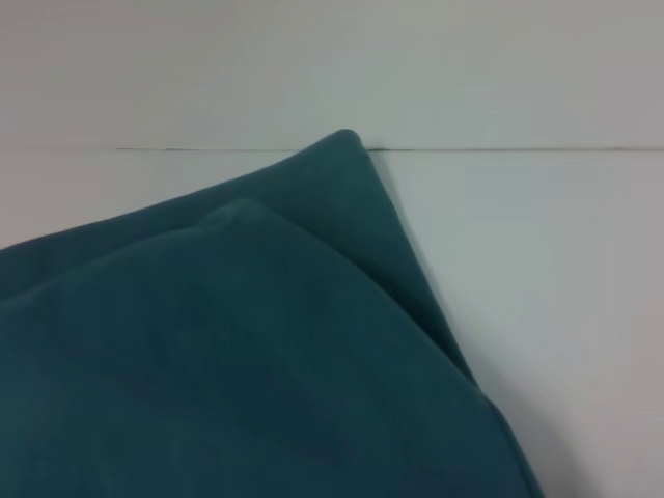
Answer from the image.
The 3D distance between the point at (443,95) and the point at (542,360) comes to 16.1 centimeters.
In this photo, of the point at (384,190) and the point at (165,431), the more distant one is the point at (384,190).
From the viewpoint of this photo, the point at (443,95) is 33.7 centimeters away.
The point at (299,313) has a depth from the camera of 25.1 centimeters.
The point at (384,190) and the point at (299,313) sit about 8.0 centimeters from each other.
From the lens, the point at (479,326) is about 24.8 centimeters away.
